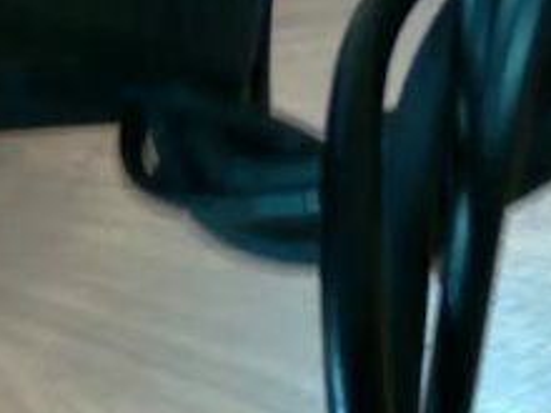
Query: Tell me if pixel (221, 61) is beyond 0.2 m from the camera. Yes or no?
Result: No.
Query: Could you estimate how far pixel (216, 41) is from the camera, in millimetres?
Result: 109 mm.
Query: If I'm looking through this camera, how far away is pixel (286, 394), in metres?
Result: 0.313 m.
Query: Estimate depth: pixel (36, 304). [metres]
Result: 0.493 m.
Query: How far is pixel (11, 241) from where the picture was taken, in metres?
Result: 0.573 m.
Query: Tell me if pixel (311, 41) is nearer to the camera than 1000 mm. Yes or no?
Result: Yes.
